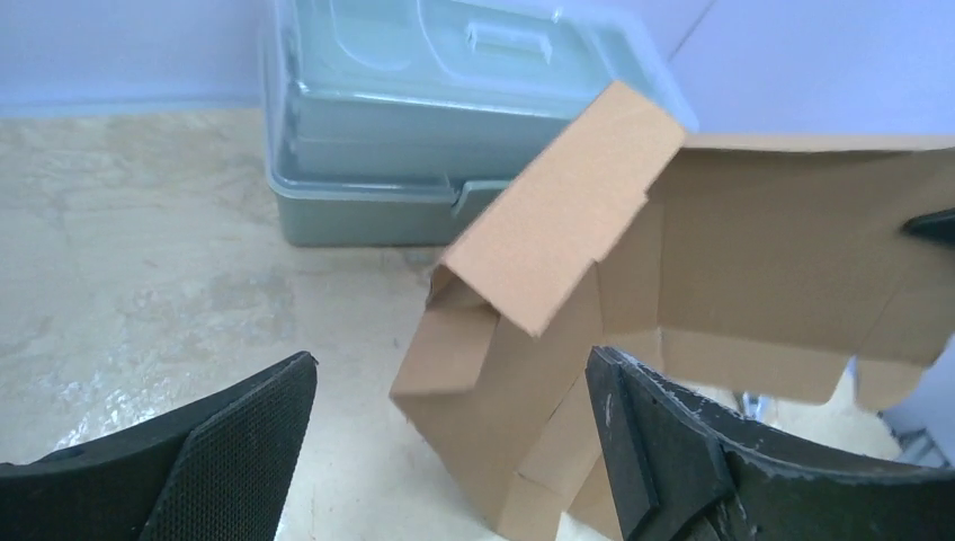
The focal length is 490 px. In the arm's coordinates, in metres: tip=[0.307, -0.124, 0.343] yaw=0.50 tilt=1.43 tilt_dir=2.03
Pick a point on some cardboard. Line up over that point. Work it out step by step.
Cardboard: at (707, 253)
Going straight down, the gripper lands at: (345, 503)
Gap right in the image ≈ 0.262 m
Gap up in the image ≈ 0.188 m
Image right, in the arm's axes = (cos(yaw), sin(yaw)) = (cos(0.50), sin(0.50)) = (0.878, 0.479)
Image up, in the arm's axes = (-sin(yaw), cos(yaw)) = (-0.479, 0.878)
Move = gap right * image right + gap up * image up = 0.262 * (0.878, 0.479) + 0.188 * (-0.479, 0.878) = (0.140, 0.291) m
Target = tip + move = (0.307, -0.124) + (0.140, 0.291) = (0.447, 0.167) m
Length of the move = sqrt(0.140^2 + 0.291^2) = 0.323 m
Lined up already (within 0.02 m)? 0.323 >= 0.02, so no
